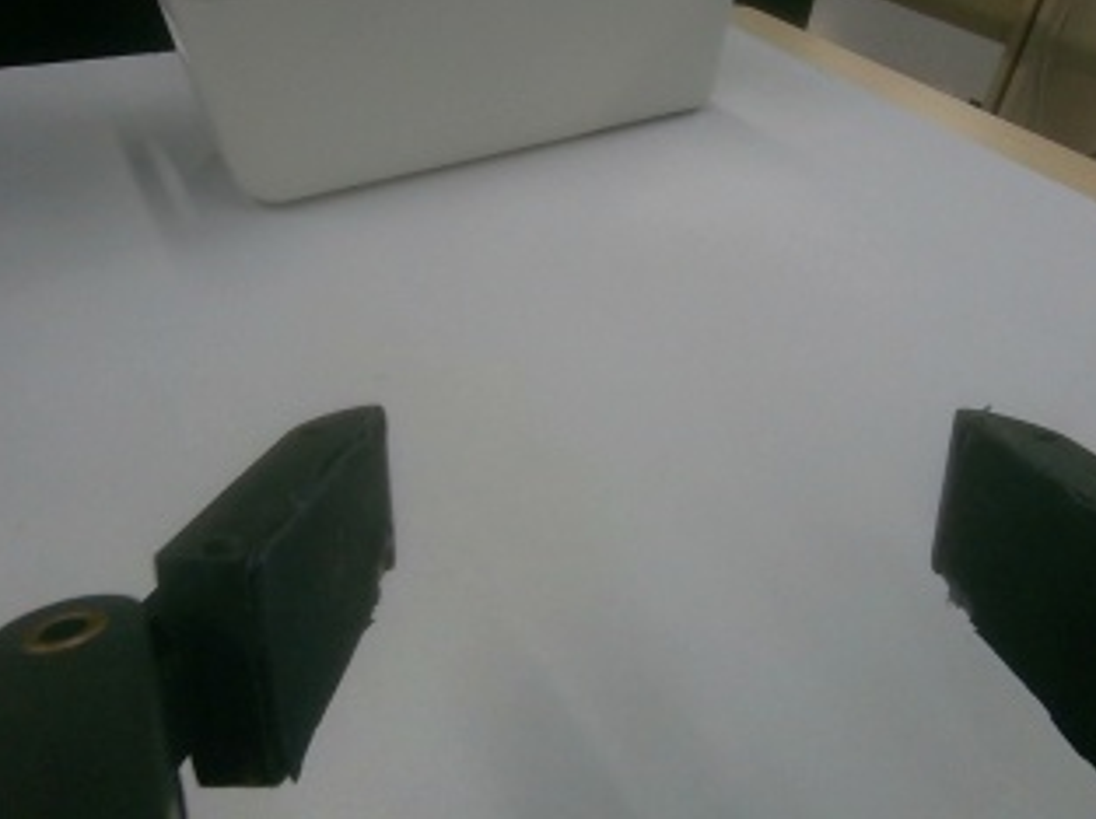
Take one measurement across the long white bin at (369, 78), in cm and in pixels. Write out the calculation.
Physical size ≈ 25.5 cm
Edges: (197, 91), (709, 91)
Size in the image = 709 - 197 = 512 px
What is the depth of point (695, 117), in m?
0.42
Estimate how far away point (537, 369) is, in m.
0.27
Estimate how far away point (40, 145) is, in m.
0.37
